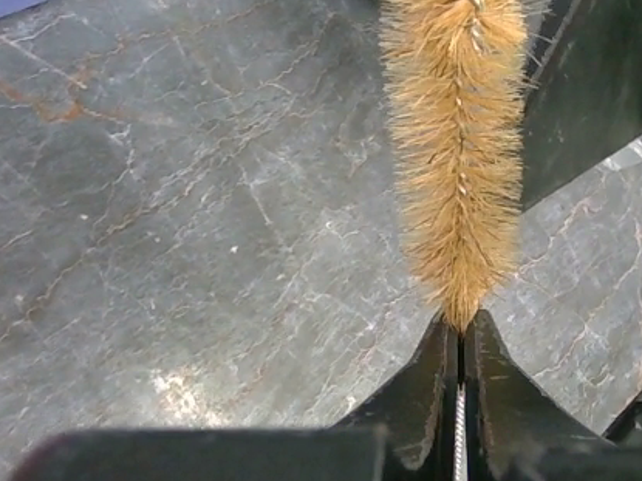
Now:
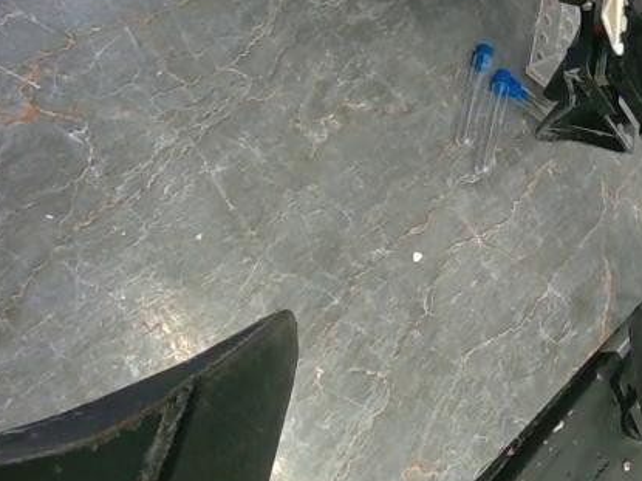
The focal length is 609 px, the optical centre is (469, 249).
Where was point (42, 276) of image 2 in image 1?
[71, 277]
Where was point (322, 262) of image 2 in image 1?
[358, 284]
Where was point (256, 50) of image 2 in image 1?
[299, 68]
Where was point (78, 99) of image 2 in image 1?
[122, 102]
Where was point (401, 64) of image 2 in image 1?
hidden
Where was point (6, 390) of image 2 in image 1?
[23, 398]
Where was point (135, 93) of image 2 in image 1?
[179, 100]
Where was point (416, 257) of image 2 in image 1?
hidden
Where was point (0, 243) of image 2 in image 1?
[31, 240]
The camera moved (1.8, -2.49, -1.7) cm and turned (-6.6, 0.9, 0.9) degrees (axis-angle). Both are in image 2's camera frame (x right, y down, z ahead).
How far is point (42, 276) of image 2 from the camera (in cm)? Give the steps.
In image 1: (71, 277)
Lens distortion: too large to triangulate
Estimated depth ≈ 25.5 cm
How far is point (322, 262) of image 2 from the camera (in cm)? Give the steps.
In image 1: (358, 284)
Lens distortion: small
Corrected for the turn = (358, 284) rotated by (6.6, -0.9, -0.9) degrees = (348, 216)
Parallax in y = 216 − 262 = -46 px
Pixels from centre = 216 − 249 = -33 px
Depth = (focal length × move down − pixels from centre × move ahead) / parallax = (609 × (-2.49) − (-33) × (-1.7)) / (-46) = (-1516.41 − 56.1) / (-46) = -1572.51 / (-46) = 34.2 cm
